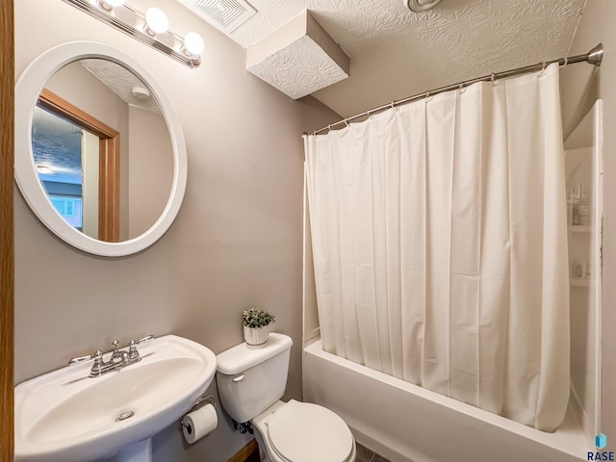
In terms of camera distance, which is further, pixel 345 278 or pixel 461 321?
pixel 345 278

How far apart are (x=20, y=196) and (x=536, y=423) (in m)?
2.12

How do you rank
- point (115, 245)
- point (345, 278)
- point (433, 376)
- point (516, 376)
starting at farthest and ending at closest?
point (345, 278), point (433, 376), point (516, 376), point (115, 245)

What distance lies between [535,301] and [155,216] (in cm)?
169

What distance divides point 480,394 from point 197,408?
136cm

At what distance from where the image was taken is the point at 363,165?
1562 mm

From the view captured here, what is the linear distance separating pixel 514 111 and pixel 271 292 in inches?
61.6

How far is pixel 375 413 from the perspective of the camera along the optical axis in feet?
4.78

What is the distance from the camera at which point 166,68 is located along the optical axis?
111cm

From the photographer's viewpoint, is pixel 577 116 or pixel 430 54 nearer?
pixel 577 116

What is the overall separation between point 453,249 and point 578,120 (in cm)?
83

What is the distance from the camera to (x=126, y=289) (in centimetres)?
98

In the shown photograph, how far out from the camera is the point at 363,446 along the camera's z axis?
1522 millimetres

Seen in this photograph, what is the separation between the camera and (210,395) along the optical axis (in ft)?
4.07

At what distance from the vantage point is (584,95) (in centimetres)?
111

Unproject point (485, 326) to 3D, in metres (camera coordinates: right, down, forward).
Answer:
(0.84, 0.45, 1.17)

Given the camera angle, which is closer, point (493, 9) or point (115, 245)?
point (115, 245)

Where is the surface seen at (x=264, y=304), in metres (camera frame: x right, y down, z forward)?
(-0.27, 0.46, 1.54)

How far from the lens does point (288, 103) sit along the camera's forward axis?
68.1 inches

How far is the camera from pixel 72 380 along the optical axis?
2.66 feet

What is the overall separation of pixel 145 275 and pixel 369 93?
6.13ft

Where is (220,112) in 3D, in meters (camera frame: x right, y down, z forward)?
(-0.46, -0.63, 1.32)

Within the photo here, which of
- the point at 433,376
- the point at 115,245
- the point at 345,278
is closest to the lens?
the point at 115,245
